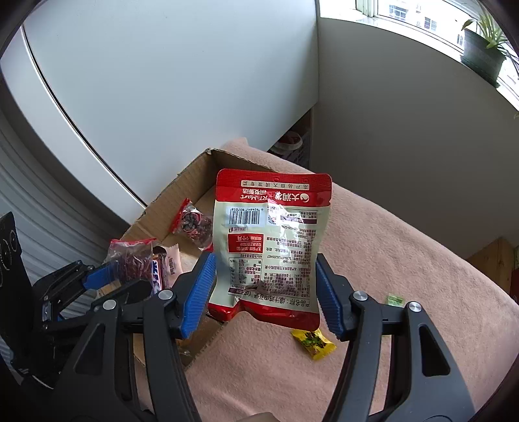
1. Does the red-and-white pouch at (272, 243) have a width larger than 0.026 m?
Yes.
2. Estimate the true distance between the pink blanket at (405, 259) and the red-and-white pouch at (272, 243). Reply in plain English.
That's roughly 0.207 m.
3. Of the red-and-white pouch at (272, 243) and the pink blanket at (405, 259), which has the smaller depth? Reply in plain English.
That would be the red-and-white pouch.
